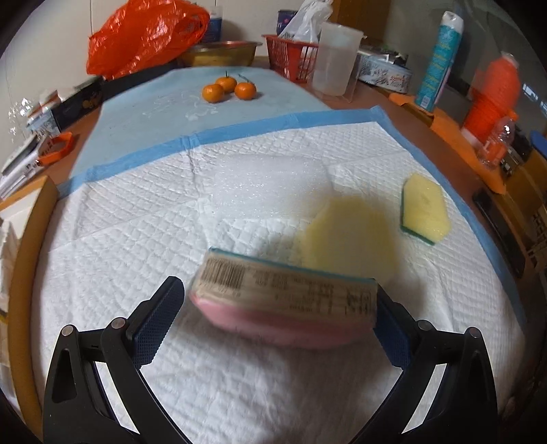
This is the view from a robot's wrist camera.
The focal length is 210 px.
From the viewpoint of this photo, point (392, 341) is 7 cm away.
Of point (261, 385) and point (118, 76), the one farther from the camera is point (118, 76).
The z-distance from the camera to point (293, 353) is 10 cm.
The camera is separated from point (436, 225) by 14 cm.
From where the picture was taken, point (337, 373) is about 9 cm away.
The range from the camera to point (286, 348) is 10 cm.
